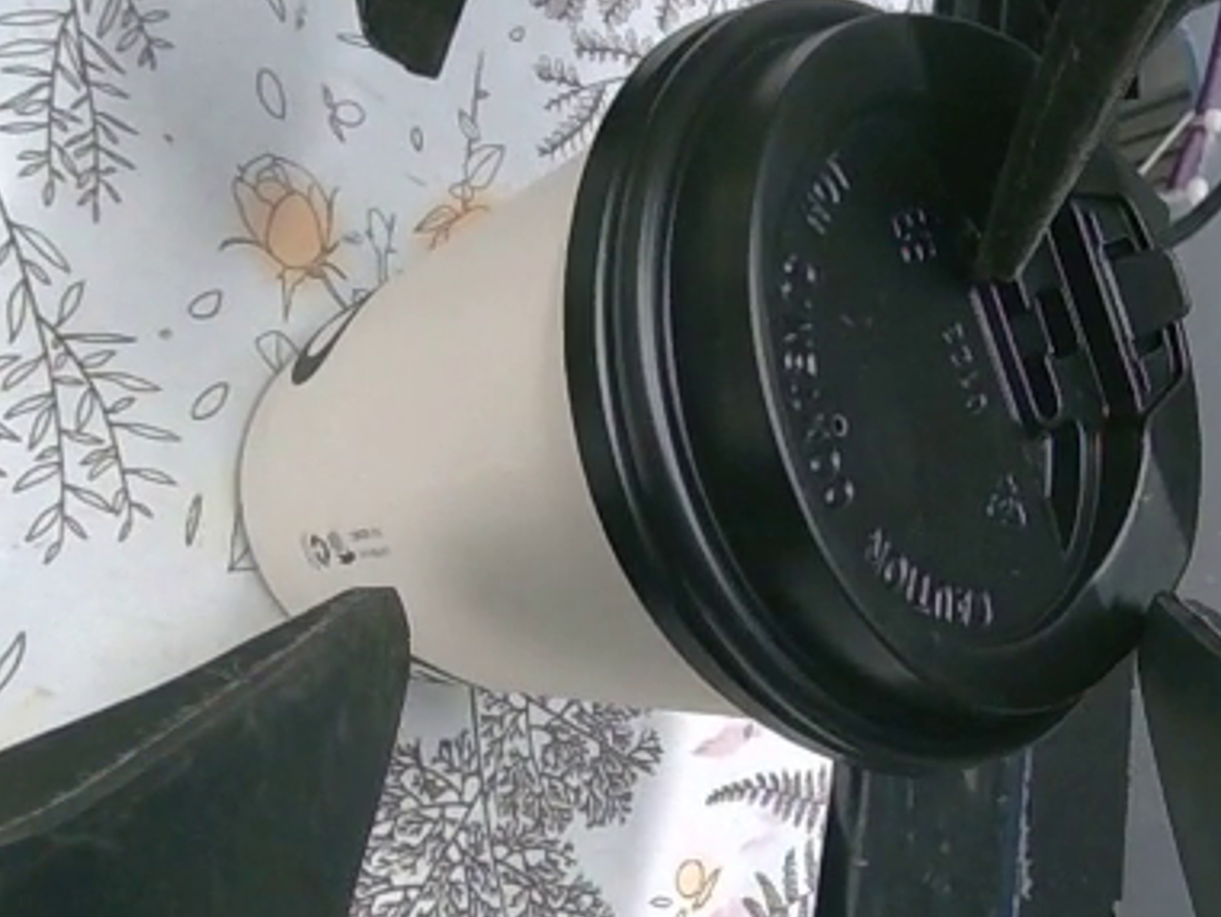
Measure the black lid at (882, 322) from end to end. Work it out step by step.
Actual span ≈ 7.8 cm
Opposite edges: (882, 14), (882, 764)
Span in pixels = 764 − 14 = 750 px
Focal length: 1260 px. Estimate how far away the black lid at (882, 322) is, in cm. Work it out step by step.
Depth = focal length × actual span ÷ span in pixels = 1260 × 7.8 ÷ 750 = 13.1 cm
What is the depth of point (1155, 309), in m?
0.155
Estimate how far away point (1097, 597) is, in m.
0.141
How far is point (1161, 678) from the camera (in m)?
0.142
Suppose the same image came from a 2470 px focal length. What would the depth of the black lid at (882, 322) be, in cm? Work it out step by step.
Depth = focal length × actual span ÷ span in pixels = 2470 × 7.8 ÷ 750 = 25.7 cm
